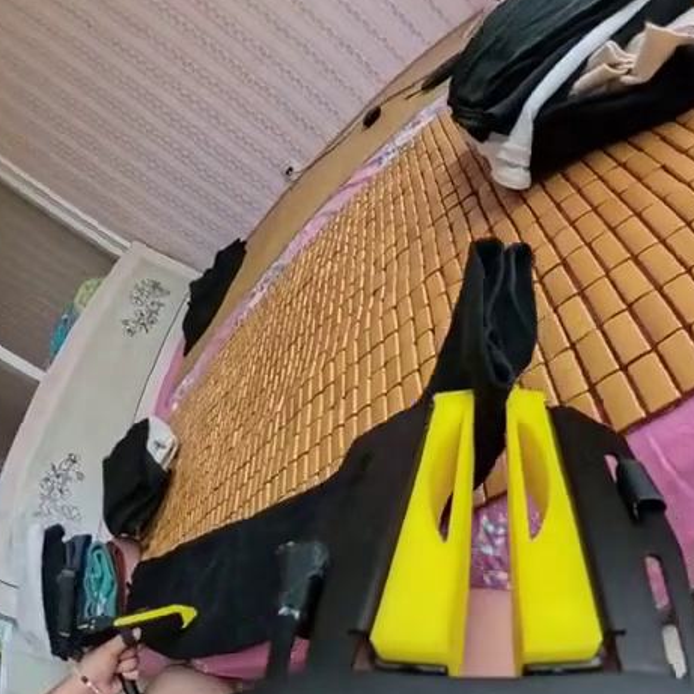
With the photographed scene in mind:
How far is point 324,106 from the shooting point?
1921mm

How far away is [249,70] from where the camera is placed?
1812 millimetres

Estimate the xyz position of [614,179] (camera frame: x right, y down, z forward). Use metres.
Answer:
(0.234, -0.164, 0.323)

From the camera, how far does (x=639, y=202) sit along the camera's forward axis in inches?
11.24

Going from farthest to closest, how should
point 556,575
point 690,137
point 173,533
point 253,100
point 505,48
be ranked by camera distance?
1. point 253,100
2. point 173,533
3. point 505,48
4. point 690,137
5. point 556,575

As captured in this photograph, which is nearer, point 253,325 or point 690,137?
point 690,137

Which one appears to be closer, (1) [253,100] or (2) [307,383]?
(2) [307,383]

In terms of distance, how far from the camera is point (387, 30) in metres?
1.653

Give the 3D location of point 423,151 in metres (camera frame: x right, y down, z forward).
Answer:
(0.131, -0.388, 0.792)

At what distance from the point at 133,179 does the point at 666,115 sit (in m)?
2.481

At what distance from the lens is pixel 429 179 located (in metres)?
0.680

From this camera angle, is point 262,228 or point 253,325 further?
point 262,228

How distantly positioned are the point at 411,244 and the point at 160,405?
1654 mm

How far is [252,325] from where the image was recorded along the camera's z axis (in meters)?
1.168

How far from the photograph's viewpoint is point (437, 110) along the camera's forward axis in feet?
3.018

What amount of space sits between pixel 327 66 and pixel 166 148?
0.903 m

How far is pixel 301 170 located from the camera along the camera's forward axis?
83.15 inches

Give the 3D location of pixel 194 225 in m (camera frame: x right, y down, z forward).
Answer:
(-0.879, -0.676, 2.361)

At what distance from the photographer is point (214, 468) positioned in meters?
0.863

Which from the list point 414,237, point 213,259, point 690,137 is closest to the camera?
point 690,137

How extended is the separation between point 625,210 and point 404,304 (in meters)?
0.279

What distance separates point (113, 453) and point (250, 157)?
5.010 feet

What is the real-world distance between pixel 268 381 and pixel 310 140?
162.0cm
